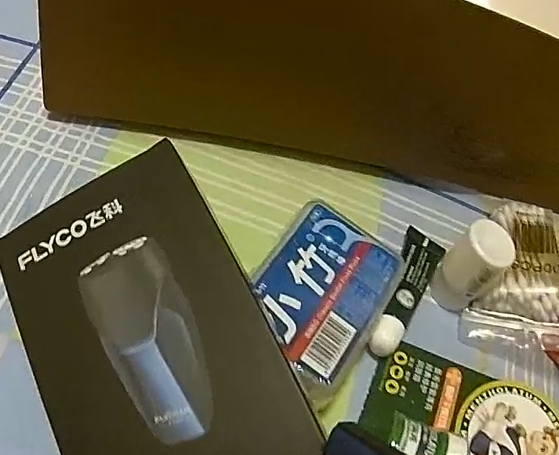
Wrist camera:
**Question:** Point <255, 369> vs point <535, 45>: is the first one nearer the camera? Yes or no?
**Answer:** Yes.

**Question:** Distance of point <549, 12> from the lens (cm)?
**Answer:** 40.0 cm.

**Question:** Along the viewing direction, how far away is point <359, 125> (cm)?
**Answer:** 29.9 cm.

